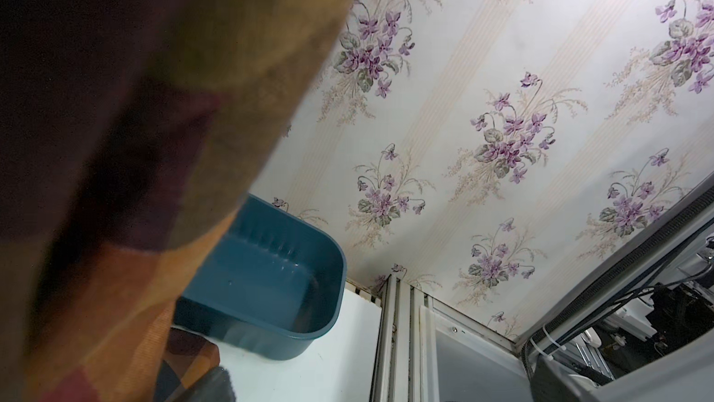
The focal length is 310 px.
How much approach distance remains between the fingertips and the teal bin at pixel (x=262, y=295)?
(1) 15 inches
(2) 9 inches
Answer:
2
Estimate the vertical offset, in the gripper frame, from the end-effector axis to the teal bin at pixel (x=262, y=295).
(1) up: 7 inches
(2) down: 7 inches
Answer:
2
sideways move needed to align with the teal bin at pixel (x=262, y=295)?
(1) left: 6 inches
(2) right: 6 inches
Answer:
1
